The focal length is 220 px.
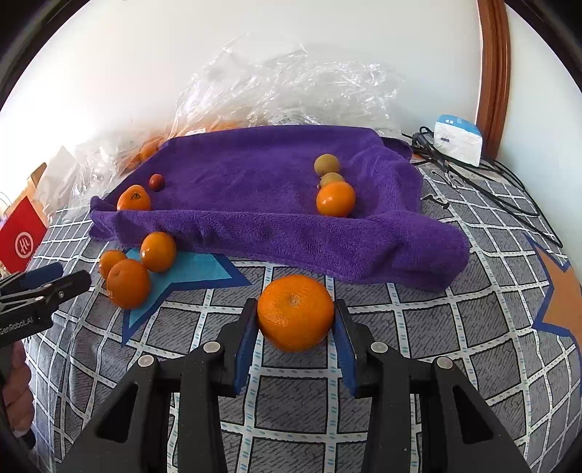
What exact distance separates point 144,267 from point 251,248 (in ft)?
0.297

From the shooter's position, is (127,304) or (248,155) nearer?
(127,304)

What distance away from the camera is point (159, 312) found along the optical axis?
14.1 centimetres

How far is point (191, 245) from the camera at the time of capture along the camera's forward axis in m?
0.173

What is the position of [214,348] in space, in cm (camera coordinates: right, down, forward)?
(-3.1, 3.8, 7.5)

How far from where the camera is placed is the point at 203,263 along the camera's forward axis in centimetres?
17.0

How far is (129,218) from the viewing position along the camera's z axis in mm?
170

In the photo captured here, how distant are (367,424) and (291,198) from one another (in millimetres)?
190

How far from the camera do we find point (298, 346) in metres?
0.100

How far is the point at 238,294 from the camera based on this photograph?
5.90 inches

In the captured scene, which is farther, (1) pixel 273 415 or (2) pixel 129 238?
(2) pixel 129 238

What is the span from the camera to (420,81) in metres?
0.319

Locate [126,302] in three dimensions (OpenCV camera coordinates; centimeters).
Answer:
(-12.6, 4.1, 12.9)

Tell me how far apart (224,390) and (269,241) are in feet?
0.344

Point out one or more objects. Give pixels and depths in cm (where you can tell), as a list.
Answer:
- red box [20, 236]
- bright orange mandarin [295, 312]: 10.0 cm
- blue star [196, 271]: 16.6 cm
- grey cloth [418, 327]: 11.8 cm
- purple towel [276, 189]: 22.5 cm
- orange star [567, 291]

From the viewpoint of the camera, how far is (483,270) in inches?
5.04

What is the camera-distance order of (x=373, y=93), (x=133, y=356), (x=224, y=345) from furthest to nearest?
(x=373, y=93)
(x=133, y=356)
(x=224, y=345)

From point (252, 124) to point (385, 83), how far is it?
24.1 centimetres
